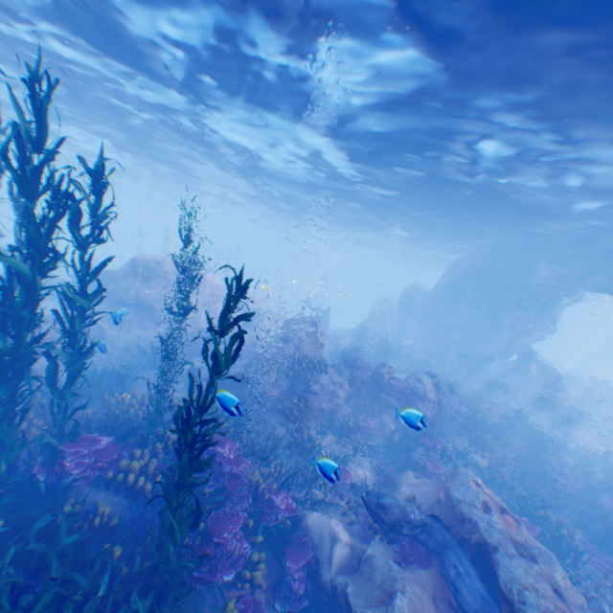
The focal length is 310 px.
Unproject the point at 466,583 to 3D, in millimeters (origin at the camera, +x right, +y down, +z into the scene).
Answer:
(3480, 6015, 6648)

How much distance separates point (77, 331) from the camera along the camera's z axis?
7098 millimetres

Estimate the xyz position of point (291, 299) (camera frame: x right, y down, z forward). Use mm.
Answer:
(-2806, -1358, 57938)

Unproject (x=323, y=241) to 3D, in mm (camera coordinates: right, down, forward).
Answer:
(2755, -10626, 50375)

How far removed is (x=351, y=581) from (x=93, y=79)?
2087cm

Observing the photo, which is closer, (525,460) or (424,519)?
(424,519)

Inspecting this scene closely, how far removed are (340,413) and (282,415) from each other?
96.1 inches

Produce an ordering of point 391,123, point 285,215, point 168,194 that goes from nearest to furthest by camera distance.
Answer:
point 391,123, point 285,215, point 168,194

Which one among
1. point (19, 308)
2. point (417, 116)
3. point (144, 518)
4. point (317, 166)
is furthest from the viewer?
point (317, 166)

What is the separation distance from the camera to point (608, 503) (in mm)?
11953

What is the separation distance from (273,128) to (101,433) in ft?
45.6

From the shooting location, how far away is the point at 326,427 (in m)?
12.3

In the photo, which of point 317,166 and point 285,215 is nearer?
point 317,166

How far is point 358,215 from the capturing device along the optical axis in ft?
89.1

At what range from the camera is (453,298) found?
26.5m

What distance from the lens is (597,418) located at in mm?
26891

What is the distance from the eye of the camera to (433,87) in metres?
9.20

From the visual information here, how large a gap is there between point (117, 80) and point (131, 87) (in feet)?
1.84

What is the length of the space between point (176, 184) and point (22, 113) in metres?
30.8

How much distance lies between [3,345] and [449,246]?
106 ft

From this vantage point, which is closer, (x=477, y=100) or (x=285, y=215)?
(x=477, y=100)

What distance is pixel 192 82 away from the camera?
1223 cm

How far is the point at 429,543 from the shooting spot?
7590 millimetres
